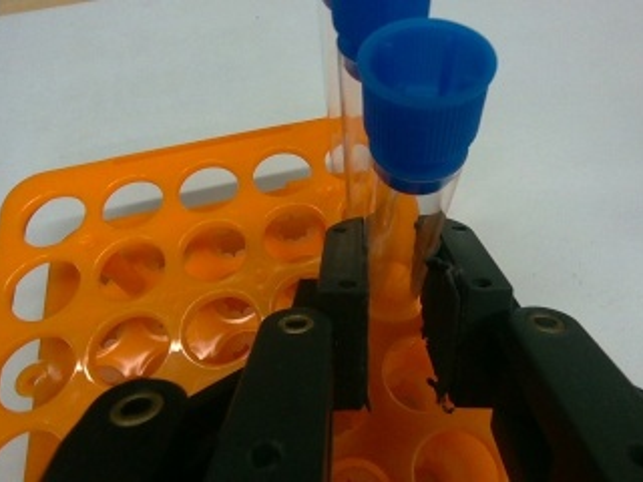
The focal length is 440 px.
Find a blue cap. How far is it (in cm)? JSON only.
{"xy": [426, 61], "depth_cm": 5.3}
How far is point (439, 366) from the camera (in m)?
0.084
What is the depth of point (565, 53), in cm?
23.1
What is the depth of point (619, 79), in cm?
22.0
